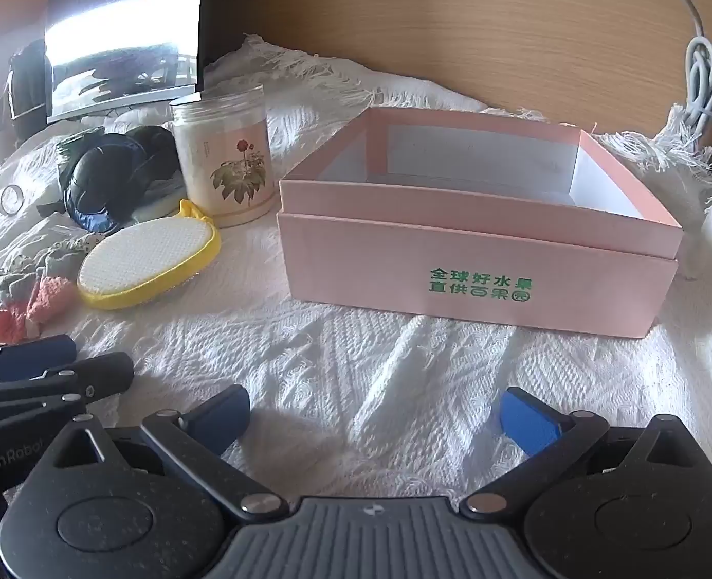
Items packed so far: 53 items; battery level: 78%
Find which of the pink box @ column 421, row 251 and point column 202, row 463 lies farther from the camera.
pink box @ column 421, row 251
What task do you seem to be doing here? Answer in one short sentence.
I seem to be getting ready to put things into the box or take hold of it.
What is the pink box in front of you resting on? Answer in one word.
Cloth
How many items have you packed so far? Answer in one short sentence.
I have packed 53 items so far.
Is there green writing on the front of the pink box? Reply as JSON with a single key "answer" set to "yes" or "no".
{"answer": "yes"}
